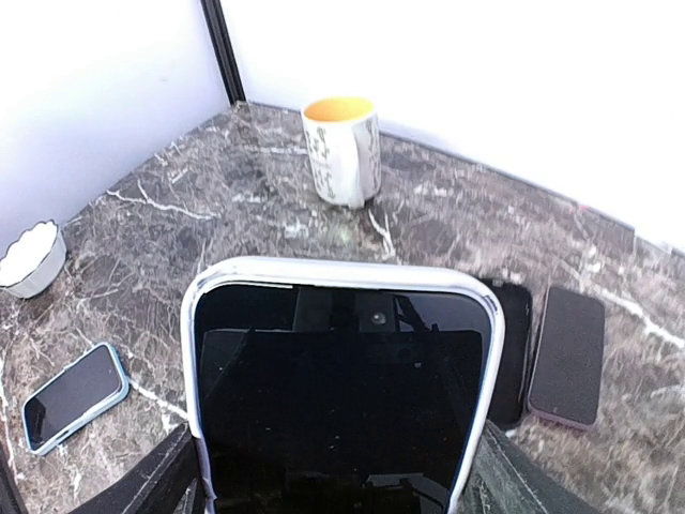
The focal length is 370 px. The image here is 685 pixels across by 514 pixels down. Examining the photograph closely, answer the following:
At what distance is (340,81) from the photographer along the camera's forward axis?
591 millimetres

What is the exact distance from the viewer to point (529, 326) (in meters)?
0.309

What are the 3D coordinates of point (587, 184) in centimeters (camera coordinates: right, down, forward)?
(35.7, -10.2, 42.1)

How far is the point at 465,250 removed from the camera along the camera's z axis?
390 mm

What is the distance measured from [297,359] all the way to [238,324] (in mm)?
15

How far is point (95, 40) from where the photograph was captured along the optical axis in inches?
18.98

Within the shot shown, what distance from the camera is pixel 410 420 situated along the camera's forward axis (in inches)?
3.12

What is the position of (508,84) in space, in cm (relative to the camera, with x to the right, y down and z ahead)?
(23.4, -23.0, 41.0)

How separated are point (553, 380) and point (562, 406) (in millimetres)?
25

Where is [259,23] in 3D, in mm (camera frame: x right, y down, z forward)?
(-140, -453, 600)

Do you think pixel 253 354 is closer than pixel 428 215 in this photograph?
Yes

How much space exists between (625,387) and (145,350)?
0.487 meters

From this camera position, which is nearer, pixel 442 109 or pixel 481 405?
pixel 481 405

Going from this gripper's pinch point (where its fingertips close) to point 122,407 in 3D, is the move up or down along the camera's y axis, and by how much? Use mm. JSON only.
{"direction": "down", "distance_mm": 98}

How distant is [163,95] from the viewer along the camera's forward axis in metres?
0.649

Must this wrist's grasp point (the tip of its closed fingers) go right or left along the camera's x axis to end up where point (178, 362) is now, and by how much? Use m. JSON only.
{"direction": "left", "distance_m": 0.155}

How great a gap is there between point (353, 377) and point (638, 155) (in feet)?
1.611

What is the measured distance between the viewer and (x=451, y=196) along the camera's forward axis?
45.2 cm

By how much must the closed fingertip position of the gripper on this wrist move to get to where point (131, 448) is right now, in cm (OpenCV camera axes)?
(-18.9, 12.7, 18.4)

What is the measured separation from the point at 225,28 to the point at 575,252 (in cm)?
76.3

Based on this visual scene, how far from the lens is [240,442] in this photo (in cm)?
8.1

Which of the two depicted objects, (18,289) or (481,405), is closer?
(481,405)

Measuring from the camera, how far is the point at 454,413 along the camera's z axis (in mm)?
79

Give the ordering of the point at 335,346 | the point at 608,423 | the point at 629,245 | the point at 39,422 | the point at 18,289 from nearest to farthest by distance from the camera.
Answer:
the point at 335,346, the point at 608,423, the point at 39,422, the point at 629,245, the point at 18,289

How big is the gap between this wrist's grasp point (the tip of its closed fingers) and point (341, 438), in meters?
0.016

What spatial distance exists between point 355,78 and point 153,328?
48.9 centimetres

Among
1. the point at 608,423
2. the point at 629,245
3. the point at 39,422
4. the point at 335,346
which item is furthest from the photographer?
the point at 629,245
